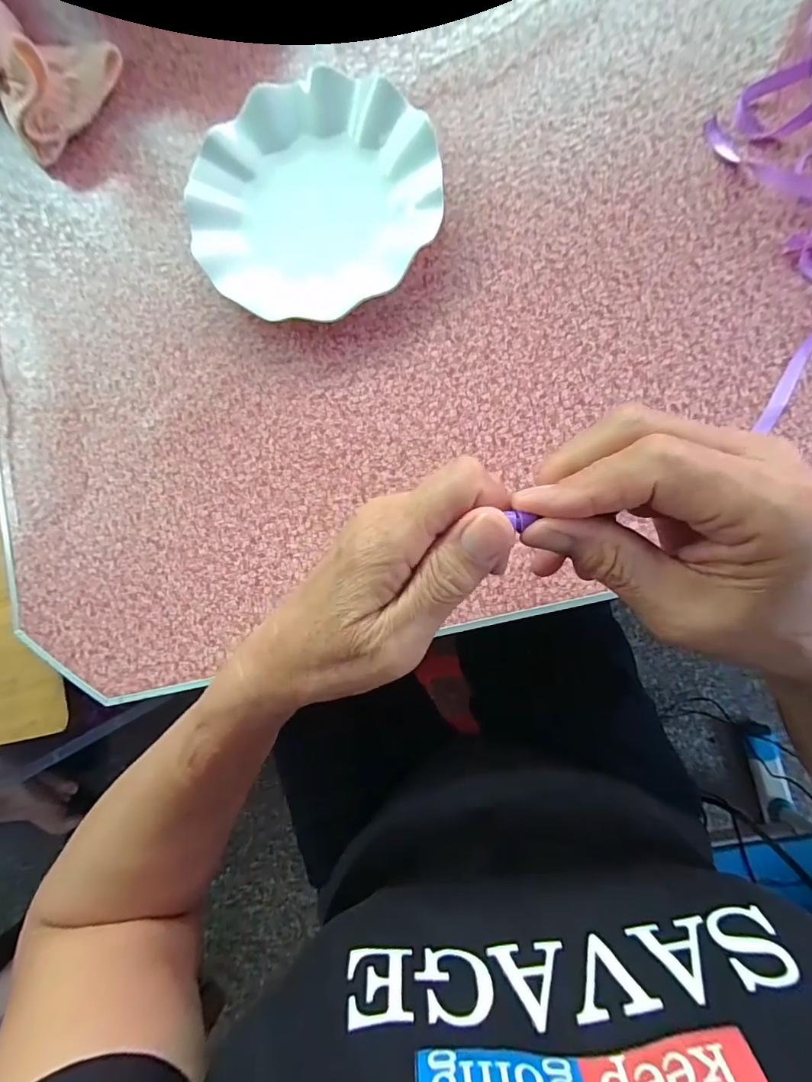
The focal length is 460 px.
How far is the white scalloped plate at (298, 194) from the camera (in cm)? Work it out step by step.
Endpoints: (184, 194), (443, 194)
Actual size: about 19.2 cm
Size in the image = 443 - 184 = 259 px
Depth = focal length * actual size / size in the image = 460 * 19.2 / 259 = 34.1 cm
